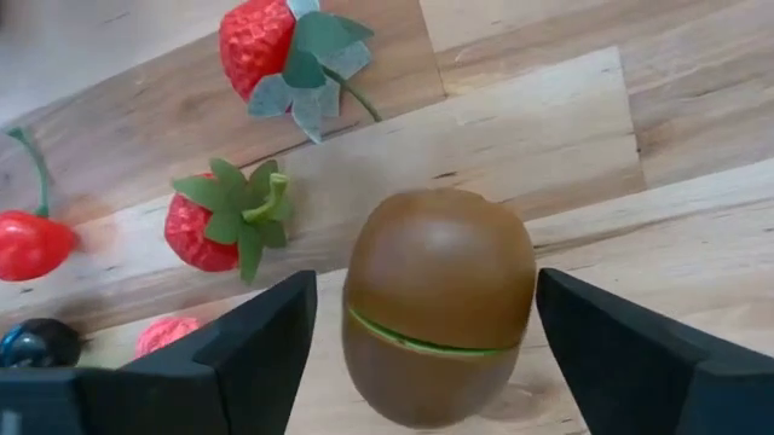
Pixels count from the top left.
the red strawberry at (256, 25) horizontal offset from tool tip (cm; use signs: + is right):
-4.4
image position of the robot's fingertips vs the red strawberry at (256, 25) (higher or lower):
lower
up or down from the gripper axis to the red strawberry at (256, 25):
up
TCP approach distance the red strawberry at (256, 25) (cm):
1.1
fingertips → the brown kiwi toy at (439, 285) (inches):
0.7
